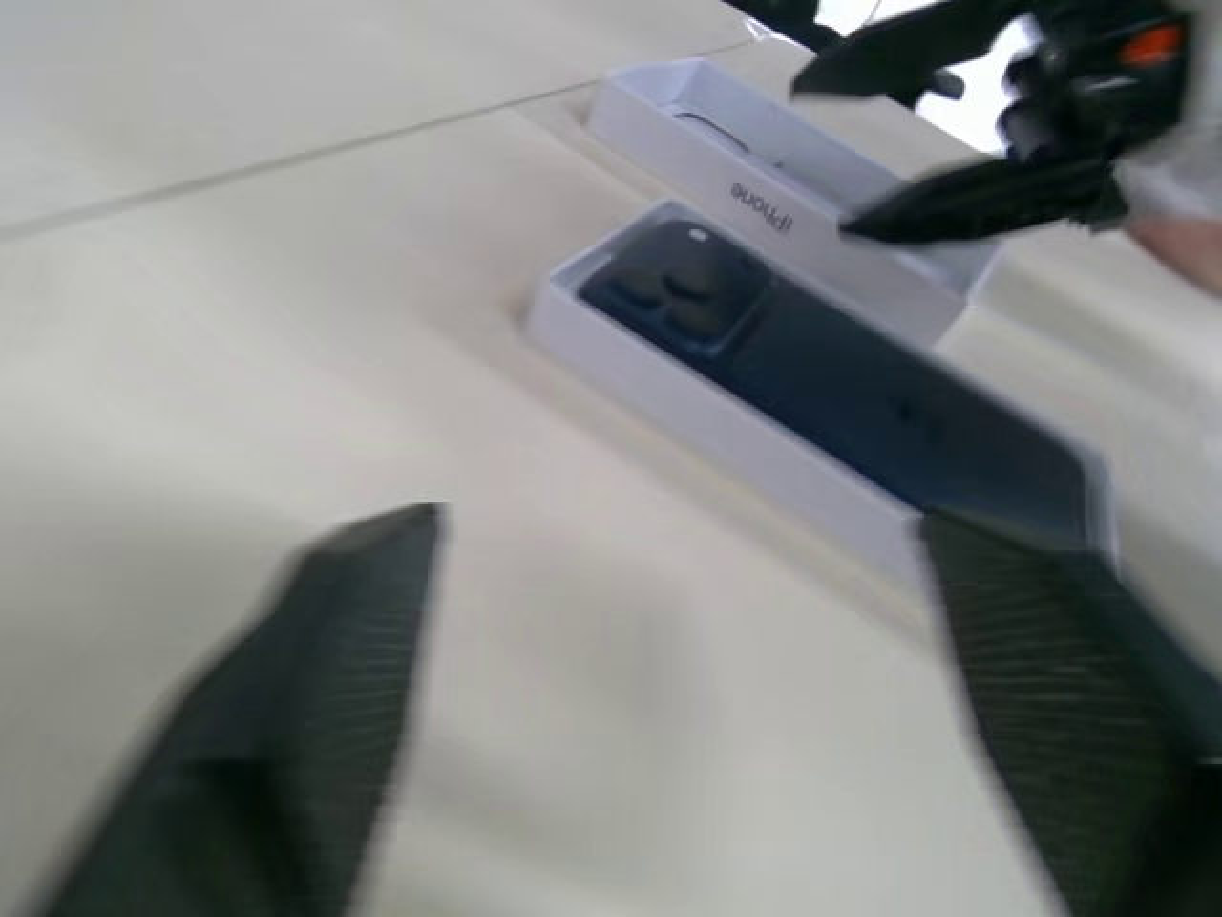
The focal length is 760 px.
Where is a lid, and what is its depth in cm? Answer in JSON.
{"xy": [764, 188], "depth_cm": 29.5}
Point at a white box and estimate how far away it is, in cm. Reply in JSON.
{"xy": [711, 409], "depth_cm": 18.6}
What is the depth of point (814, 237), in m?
0.293
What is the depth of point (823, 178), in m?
0.350
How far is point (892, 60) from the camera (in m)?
0.262
